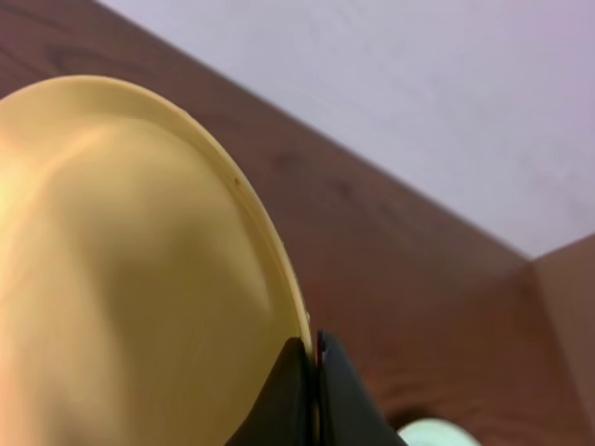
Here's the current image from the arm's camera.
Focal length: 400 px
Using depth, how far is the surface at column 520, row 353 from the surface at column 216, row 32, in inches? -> That's roughly 23.5 in.
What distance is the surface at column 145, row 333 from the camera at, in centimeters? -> The depth is 13.5 cm.
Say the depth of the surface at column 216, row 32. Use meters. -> The depth is 0.433 m.
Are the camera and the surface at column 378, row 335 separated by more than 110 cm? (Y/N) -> N.
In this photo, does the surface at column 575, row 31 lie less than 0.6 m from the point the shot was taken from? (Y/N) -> Y.
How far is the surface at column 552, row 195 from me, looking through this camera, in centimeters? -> 62.2 cm.
